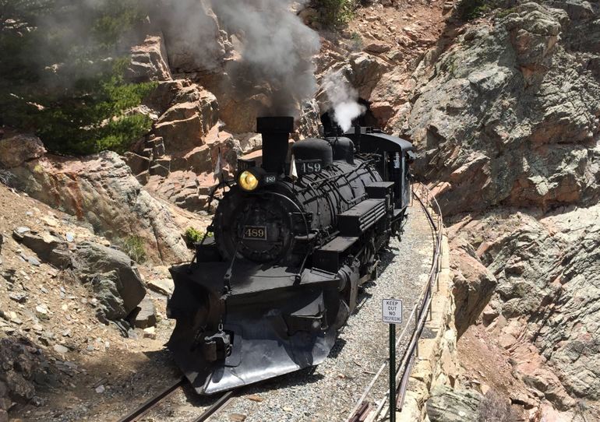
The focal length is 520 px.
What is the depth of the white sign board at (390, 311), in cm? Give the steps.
Edges: (392, 298), (392, 324)
Real size ≈ 28.5 cm
Size in the image = 324 - 298 = 26 px
Depth = focal length * real size / size in the image = 520 * 28.5 / 26 = 570.0 cm
